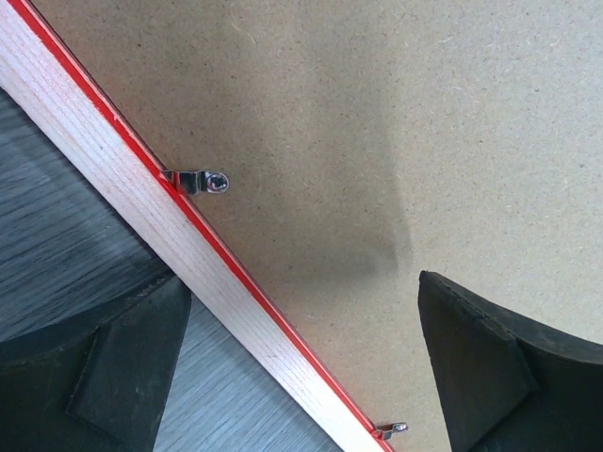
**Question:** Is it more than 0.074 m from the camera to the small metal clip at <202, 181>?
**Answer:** yes

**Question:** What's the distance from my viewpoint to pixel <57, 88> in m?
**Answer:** Its depth is about 0.115 m.

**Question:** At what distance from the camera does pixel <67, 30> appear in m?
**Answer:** Its depth is about 0.115 m.

